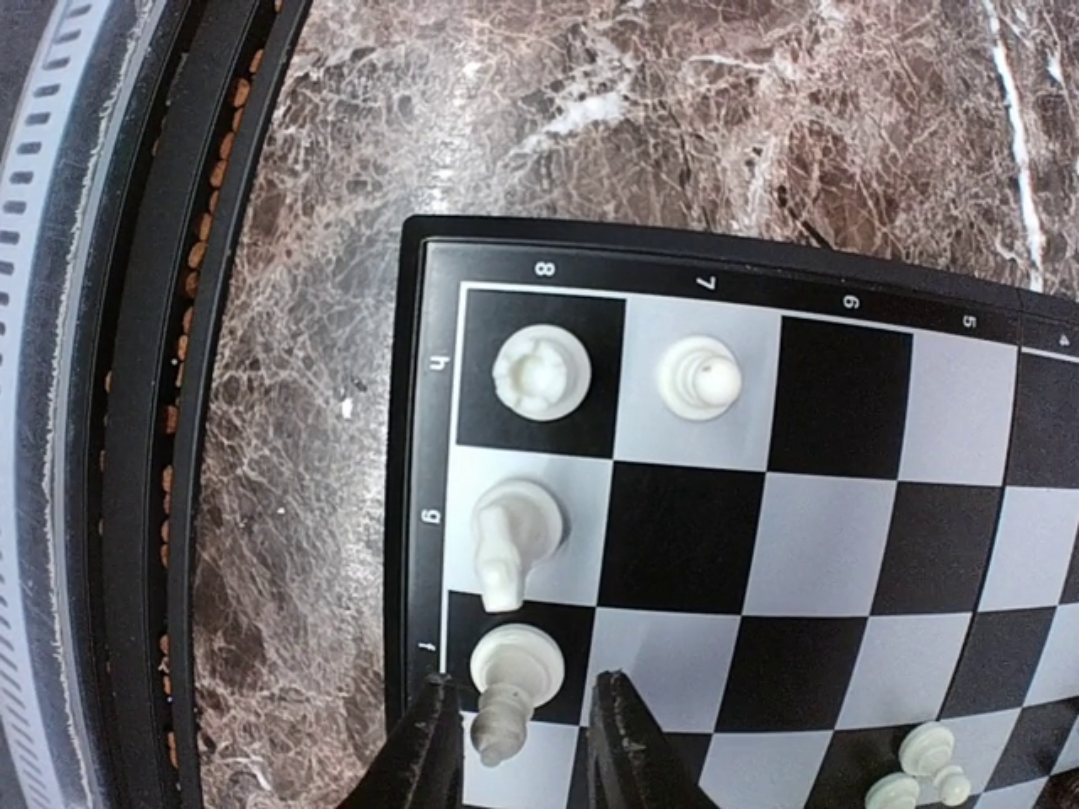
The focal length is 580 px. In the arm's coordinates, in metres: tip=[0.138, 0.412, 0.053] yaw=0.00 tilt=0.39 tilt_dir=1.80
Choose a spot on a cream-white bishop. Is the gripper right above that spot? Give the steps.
Cream-white bishop: at (511, 675)
Going straight down, the gripper lands at: (526, 695)
Offset right in the image: about -0.004 m
Offset up in the image: about -0.002 m
Image right, in the arm's axes = (cos(yaw), sin(yaw)) = (cos(0.00), sin(0.00)) = (1.000, 0.000)
Image up, in the arm's axes = (-sin(yaw), cos(yaw)) = (0.000, 1.000)
Move = offset right * image right + offset up * image up = -0.004 * (1.000, 0.000) + (-0.002) * (0.000, 1.000) = (-0.004, -0.002) m
Goal = tip + move = (0.138, 0.412) + (-0.004, -0.002) = (0.134, 0.410) m
Length of the move = sqrt((-0.004)^2 + (-0.002)^2) = 0.004 m
Lined up (within 0.02 m)? 0.004 < 0.02, so yes
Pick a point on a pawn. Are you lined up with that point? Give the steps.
Pawn: at (700, 376)
Going straight down, the gripper lands at: (526, 695)
Offset right in the image: about 0.031 m
Offset up in the image: about 0.056 m
Image right, in the arm's axes = (cos(yaw), sin(yaw)) = (cos(0.00), sin(0.00)) = (1.000, 0.000)
Image up, in the arm's axes = (-sin(yaw), cos(yaw)) = (0.000, 1.000)
Move = offset right * image right + offset up * image up = 0.031 * (1.000, 0.000) + 0.056 * (0.000, 1.000) = (0.031, 0.056) m
Goal = tip + move = (0.138, 0.412) + (0.031, 0.056) = (0.169, 0.468) m
Length of the move = sqrt(0.031^2 + 0.056^2) = 0.064 m
Lined up (within 0.02 m)? 0.064 >= 0.02, so no
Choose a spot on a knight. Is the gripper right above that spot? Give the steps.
Knight: at (511, 536)
Going straight down, the gripper lands at: (526, 695)
Offset right in the image: about -0.002 m
Offset up in the image: about 0.031 m
Image right, in the arm's axes = (cos(yaw), sin(yaw)) = (cos(0.00), sin(0.00)) = (1.000, 0.000)
Image up, in the arm's axes = (-sin(yaw), cos(yaw)) = (0.000, 1.000)
Move = offset right * image right + offset up * image up = -0.002 * (1.000, 0.000) + 0.031 * (0.000, 1.000) = (-0.002, 0.031) m
Goal = tip + move = (0.138, 0.412) + (-0.002, 0.031) = (0.136, 0.443) m
Length of the move = sqrt((-0.002)^2 + 0.031^2) = 0.031 m
Lined up (within 0.02 m)? 0.031 >= 0.02, so no
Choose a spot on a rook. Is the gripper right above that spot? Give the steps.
Rook: at (540, 371)
Going straight down, the gripper lands at: (526, 695)
Offset right in the image: about 0.001 m
Offset up in the image: about 0.057 m
Image right, in the arm's axes = (cos(yaw), sin(yaw)) = (cos(0.00), sin(0.00)) = (1.000, 0.000)
Image up, in the arm's axes = (-sin(yaw), cos(yaw)) = (0.000, 1.000)
Move = offset right * image right + offset up * image up = 0.001 * (1.000, 0.000) + 0.057 * (0.000, 1.000) = (0.001, 0.057) m
Goal = tip + move = (0.138, 0.412) + (0.001, 0.057) = (0.139, 0.469) m
Length of the move = sqrt(0.001^2 + 0.057^2) = 0.057 m
Lined up (within 0.02 m)? 0.057 >= 0.02, so no
